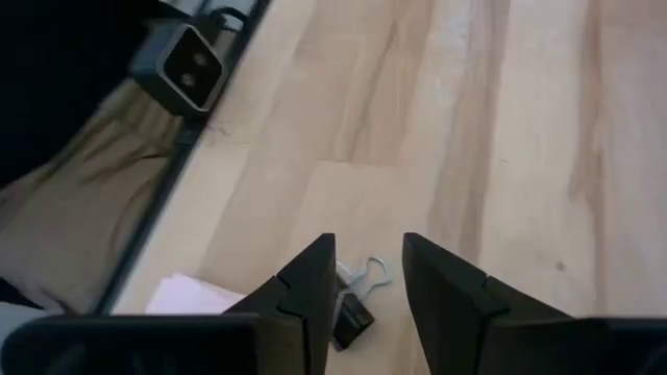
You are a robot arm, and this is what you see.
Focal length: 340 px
The up/down offset of the small black binder clip at (352,302) from the tool axis, in the gripper's frame, is 5 centimeters down.
